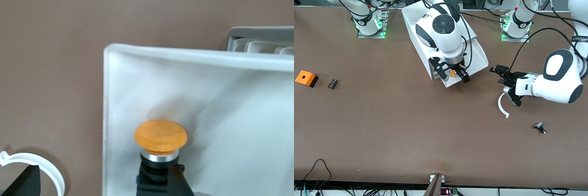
To center on the button at <160, 151>, the arm must translate right.
Counting only the direction the gripper points, the button at <160, 151> is ahead of the jaw tips by 8 millimeters.
To point right at the button at <160, 151>, the image-frame shift for the gripper is up.
